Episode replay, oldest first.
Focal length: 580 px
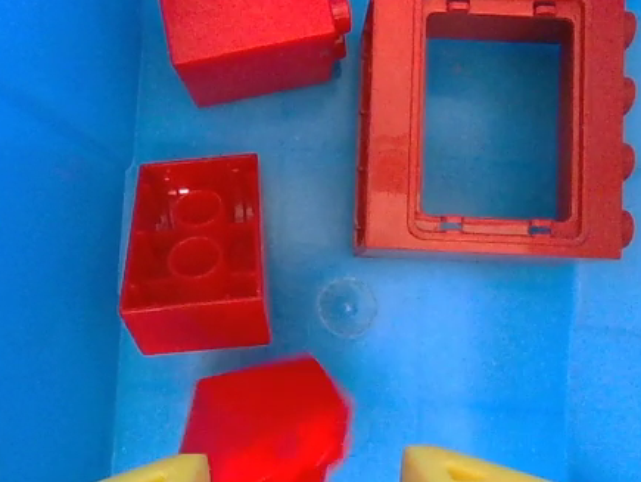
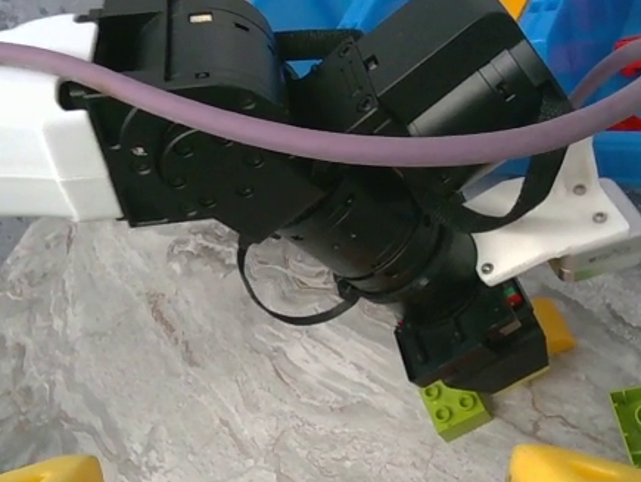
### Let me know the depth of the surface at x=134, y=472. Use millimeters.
452 mm

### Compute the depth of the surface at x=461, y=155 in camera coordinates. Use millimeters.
175 mm

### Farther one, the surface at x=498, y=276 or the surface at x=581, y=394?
the surface at x=581, y=394

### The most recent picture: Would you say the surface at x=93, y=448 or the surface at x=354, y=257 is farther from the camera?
the surface at x=93, y=448

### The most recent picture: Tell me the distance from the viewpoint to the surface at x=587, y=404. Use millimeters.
331 mm

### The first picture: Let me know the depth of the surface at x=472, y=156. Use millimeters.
159 mm

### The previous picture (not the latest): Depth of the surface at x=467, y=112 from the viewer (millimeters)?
160 mm

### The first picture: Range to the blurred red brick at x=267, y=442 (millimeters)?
121 mm

